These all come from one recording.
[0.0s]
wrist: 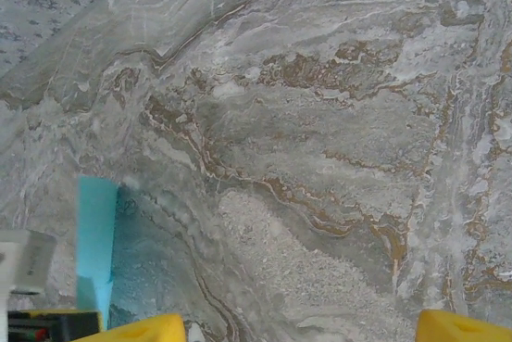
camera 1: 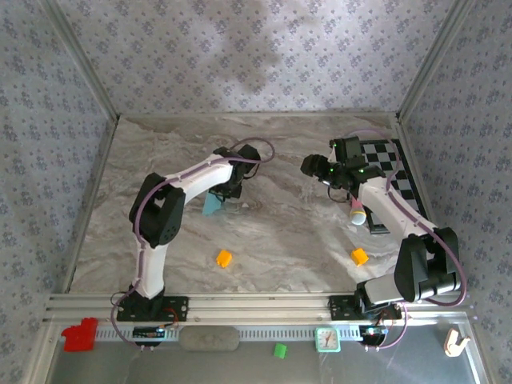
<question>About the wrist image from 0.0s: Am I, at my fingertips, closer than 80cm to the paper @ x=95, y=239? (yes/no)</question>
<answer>yes</answer>
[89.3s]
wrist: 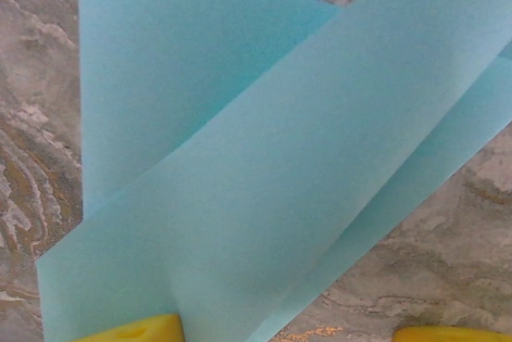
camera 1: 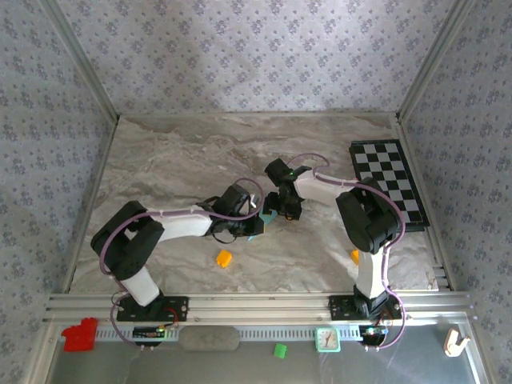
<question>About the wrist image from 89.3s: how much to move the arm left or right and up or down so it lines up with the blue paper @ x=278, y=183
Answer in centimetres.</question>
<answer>left by 0.5cm, up by 4.1cm</answer>
